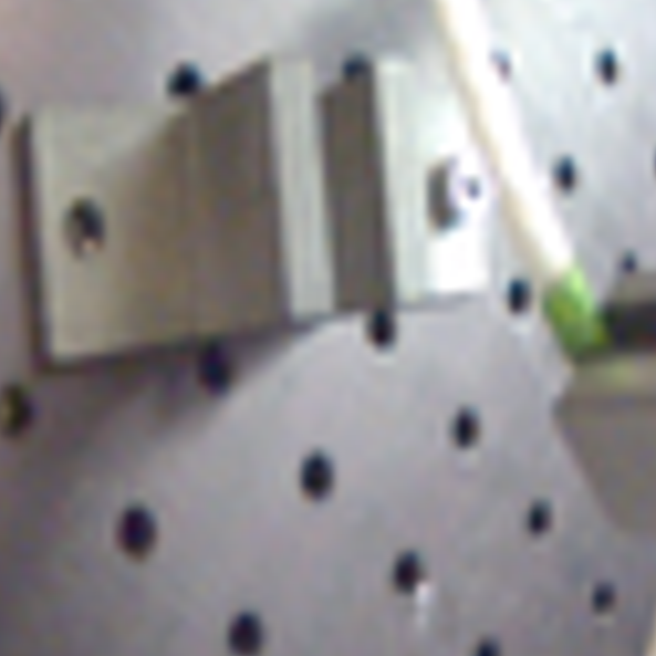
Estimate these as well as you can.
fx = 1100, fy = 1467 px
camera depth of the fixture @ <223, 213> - 16.5 centimetres
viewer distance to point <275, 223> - 15.4 centimetres
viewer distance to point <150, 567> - 17.2 centimetres
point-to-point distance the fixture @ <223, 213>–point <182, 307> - 1.4 centimetres
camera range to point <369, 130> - 16.7 centimetres
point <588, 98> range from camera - 22.9 centimetres
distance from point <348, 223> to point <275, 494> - 3.8 centimetres
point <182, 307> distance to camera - 17.2 centimetres
